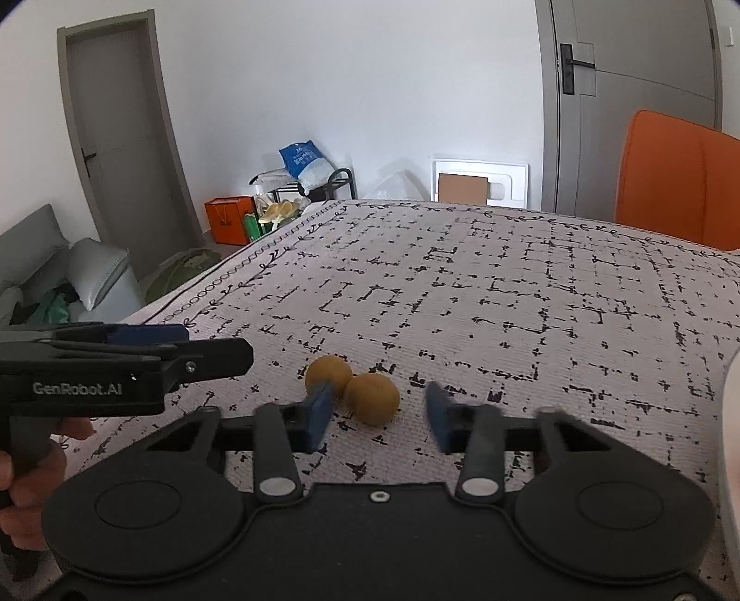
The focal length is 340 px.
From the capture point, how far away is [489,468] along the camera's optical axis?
0.063 meters

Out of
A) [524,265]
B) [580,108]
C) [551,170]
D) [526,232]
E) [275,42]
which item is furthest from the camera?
[275,42]

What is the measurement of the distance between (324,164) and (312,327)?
5.684 ft

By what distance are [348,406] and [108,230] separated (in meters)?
2.549

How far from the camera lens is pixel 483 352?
20.0 cm

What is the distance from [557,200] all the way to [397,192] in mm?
750

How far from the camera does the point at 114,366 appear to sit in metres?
0.084

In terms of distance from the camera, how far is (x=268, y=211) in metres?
1.987

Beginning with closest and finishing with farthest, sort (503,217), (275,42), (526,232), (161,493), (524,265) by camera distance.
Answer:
1. (161,493)
2. (524,265)
3. (526,232)
4. (503,217)
5. (275,42)

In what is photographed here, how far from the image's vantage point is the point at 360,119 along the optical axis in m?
1.621

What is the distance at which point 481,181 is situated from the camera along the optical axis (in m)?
1.481

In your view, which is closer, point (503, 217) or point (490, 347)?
point (490, 347)

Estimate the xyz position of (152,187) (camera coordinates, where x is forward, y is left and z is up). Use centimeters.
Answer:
(202.3, 166.5, 86.1)

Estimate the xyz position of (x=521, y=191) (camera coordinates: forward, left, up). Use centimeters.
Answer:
(144.4, -65.1, 52.6)

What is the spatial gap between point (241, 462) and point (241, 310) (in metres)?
0.146

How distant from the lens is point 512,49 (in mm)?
1100

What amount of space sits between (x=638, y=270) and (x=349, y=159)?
1762mm

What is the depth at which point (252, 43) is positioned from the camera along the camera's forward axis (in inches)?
60.79

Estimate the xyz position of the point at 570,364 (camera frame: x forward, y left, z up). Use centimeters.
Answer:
(18.0, -11.3, -3.5)

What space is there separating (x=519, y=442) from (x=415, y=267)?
0.230 m

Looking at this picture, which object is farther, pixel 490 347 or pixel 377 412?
pixel 490 347

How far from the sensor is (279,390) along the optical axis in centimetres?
19.9
